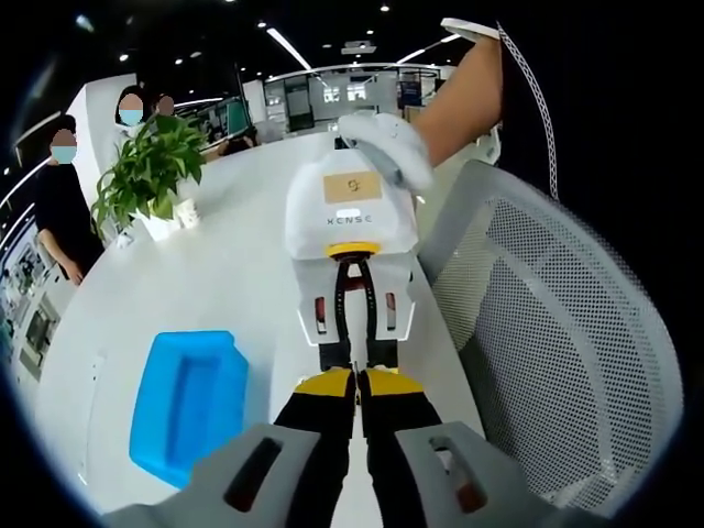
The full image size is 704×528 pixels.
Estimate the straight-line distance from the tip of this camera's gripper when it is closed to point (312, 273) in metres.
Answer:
0.076

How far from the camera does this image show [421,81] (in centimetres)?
372.2

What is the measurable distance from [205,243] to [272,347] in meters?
0.337

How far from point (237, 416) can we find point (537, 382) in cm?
27.9

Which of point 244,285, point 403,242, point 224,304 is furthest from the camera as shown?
point 244,285

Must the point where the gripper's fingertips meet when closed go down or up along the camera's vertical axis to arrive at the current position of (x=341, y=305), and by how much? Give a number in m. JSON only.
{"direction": "up", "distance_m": 0.030}

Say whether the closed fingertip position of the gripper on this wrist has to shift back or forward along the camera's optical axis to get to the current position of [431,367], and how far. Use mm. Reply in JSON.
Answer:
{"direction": "forward", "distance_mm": 90}

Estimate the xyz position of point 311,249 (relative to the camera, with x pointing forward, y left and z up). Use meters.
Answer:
(0.106, 0.021, 0.007)

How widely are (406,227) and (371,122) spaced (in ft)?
0.182

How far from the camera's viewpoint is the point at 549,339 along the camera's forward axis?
14.4cm

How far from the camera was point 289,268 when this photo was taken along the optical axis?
13.38 inches

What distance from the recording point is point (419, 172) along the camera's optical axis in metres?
0.100

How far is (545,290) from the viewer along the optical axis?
0.161m

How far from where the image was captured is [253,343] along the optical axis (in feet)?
0.799

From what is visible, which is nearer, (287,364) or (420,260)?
(287,364)

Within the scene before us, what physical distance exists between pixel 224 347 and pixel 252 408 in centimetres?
6.8

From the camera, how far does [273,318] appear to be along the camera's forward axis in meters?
0.271

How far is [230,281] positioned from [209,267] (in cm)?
7.8

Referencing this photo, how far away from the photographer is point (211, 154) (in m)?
1.523

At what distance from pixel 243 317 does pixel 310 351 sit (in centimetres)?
11.0

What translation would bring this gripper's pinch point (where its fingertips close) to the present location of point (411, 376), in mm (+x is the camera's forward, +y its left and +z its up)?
(86, -50, -49)

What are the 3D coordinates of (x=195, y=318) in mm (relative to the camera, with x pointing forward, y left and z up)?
(276, 237, -79)

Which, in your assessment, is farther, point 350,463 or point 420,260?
point 420,260

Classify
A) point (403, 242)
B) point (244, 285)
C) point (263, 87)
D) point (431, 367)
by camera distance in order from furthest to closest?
point (263, 87), point (244, 285), point (431, 367), point (403, 242)

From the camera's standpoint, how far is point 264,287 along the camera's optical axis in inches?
12.36

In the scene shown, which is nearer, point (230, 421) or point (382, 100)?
point (230, 421)

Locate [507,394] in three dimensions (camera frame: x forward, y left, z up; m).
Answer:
(0.166, -0.149, -0.127)
